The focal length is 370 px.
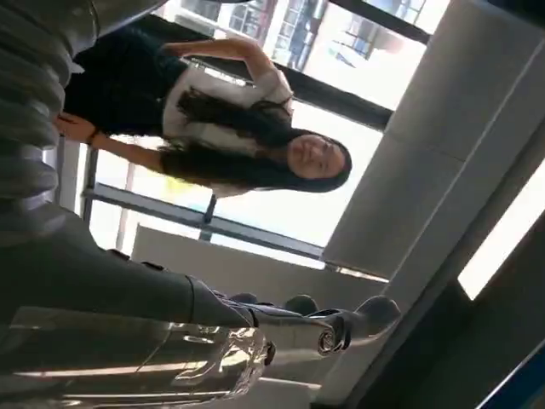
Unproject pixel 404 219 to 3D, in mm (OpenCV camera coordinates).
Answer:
(1109, 124, 2993)

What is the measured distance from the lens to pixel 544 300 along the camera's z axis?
237.2 centimetres

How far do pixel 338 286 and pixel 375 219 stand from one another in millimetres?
770

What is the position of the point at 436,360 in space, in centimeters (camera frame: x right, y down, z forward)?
(156.4, 149.2, 336.1)

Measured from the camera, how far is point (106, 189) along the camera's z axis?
2.984m

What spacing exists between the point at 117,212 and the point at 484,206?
300.2cm

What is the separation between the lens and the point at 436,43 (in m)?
2.328

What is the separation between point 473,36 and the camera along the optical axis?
228.7 cm

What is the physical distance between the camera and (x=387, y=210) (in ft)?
9.707

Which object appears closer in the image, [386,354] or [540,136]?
[540,136]

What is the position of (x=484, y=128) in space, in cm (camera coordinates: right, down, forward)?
(155.5, -56.2, 257.3)

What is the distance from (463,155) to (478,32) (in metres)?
0.858

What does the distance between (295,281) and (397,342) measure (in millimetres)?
1349

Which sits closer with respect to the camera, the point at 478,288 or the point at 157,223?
the point at 478,288

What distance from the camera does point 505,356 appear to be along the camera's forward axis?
2.617 m

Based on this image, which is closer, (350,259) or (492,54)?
(492,54)

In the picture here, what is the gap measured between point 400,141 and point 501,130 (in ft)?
2.469

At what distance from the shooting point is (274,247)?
3188 mm

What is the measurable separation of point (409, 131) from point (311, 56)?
88.7cm

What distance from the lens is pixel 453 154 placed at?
2.690 meters

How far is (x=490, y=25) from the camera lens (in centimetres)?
224.7
